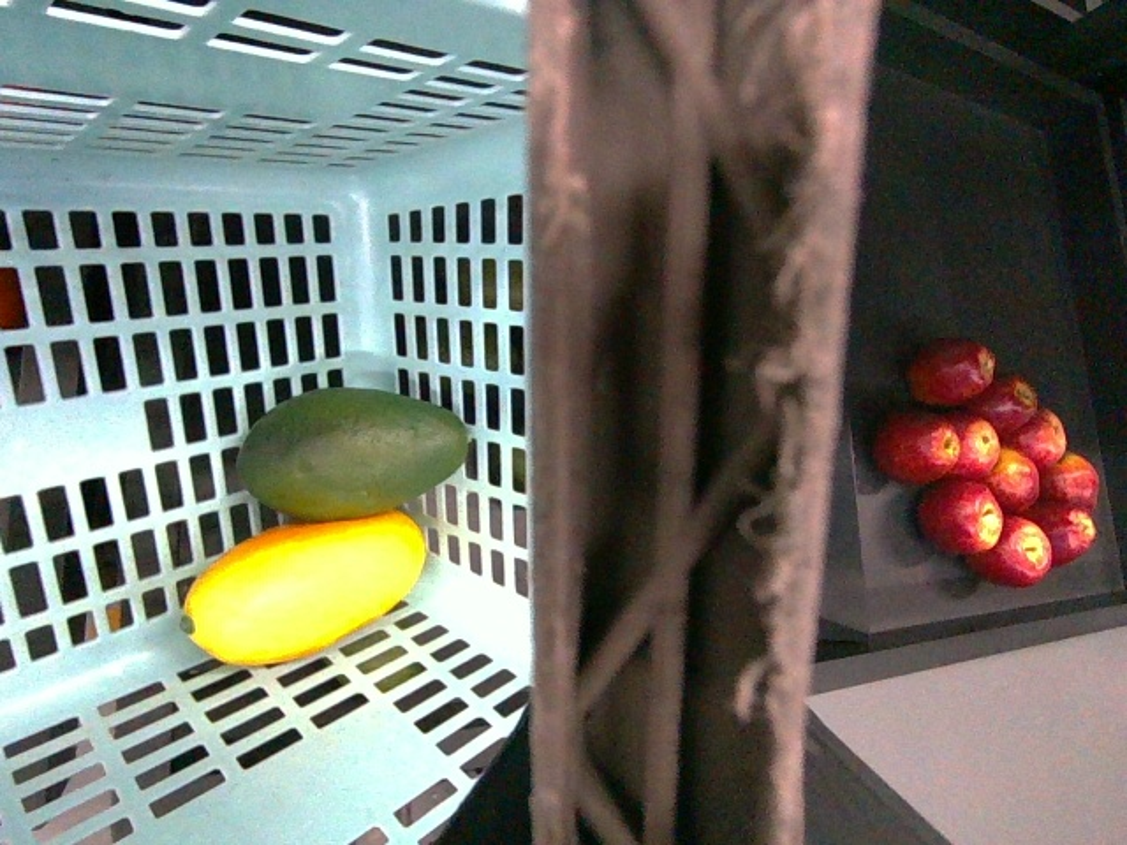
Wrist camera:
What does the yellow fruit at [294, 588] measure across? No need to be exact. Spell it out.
two inches
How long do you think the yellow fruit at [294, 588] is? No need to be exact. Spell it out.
four inches
